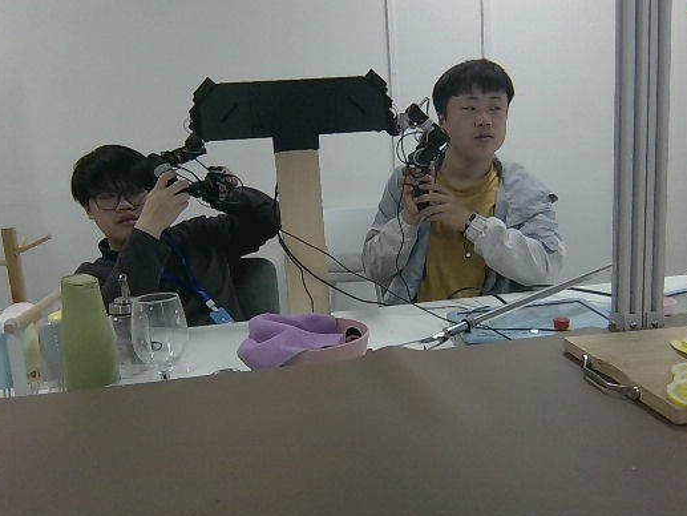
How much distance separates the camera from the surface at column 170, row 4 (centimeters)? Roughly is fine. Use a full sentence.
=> The surface at column 170, row 4 is at a depth of 249 centimeters.
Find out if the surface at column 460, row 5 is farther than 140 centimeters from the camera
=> yes
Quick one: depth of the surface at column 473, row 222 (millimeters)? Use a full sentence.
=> Seen from the camera, the surface at column 473, row 222 lies at a depth of 1509 millimeters.
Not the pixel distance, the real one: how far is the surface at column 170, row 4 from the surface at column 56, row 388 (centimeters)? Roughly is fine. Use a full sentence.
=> The surface at column 56, row 388 lies at a distance from the surface at column 170, row 4 of about 203 centimeters.
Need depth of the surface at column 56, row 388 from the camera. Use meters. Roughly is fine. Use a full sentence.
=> The surface at column 56, row 388 sits 0.87 meters from the camera.
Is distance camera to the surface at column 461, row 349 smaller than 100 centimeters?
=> yes
